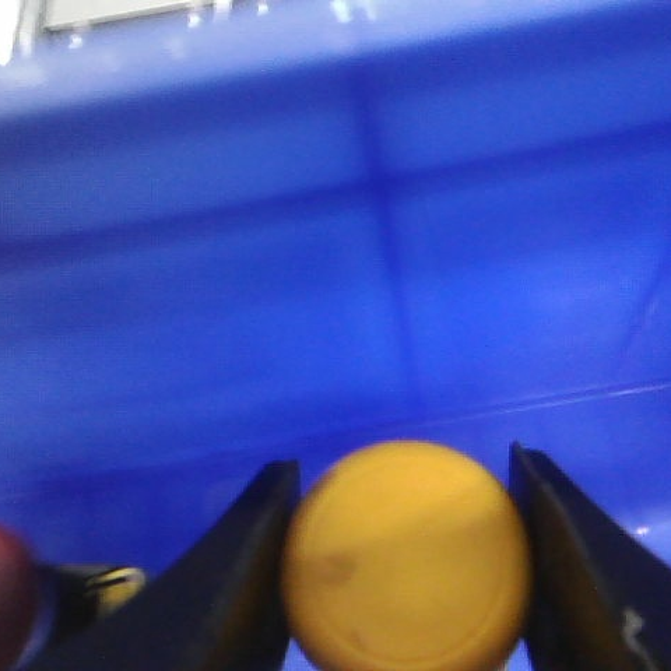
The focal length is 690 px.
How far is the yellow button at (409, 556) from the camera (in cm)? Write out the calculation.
Actual size ≈ 3.5 cm
Opposite edges: (284, 556), (527, 556)
Apparent size = 527 - 284 = 243 px
Distance from the camera = focal length · actual size / apparent size = 690 · 3.5 / 243 = 9.9 cm
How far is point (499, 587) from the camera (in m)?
0.097
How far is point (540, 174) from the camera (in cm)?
13.9
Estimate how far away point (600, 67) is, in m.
0.119
